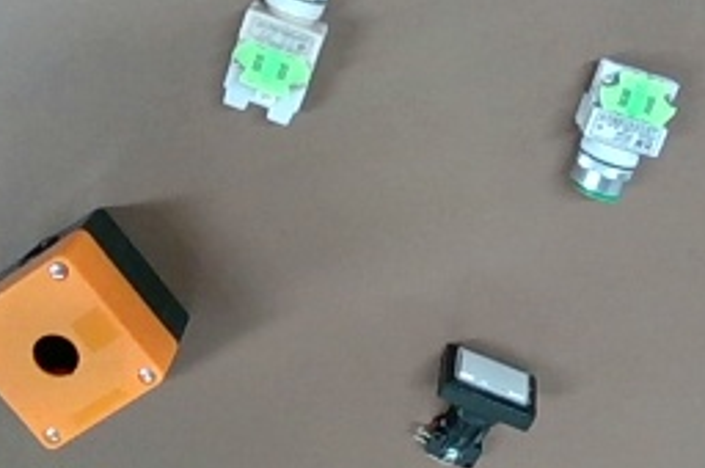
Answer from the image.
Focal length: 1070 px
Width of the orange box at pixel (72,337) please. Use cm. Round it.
9 centimeters
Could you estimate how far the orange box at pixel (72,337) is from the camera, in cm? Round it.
49 centimeters
